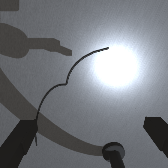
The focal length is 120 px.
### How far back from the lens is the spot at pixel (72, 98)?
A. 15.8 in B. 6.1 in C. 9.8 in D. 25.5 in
A. 15.8 in

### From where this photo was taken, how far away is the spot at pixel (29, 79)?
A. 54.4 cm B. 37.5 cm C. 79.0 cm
B. 37.5 cm

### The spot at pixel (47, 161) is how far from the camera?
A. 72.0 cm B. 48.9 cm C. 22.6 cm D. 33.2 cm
B. 48.9 cm

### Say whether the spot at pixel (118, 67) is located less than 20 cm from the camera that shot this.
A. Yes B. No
B. No

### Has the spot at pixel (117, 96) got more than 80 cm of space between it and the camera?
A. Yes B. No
B. No

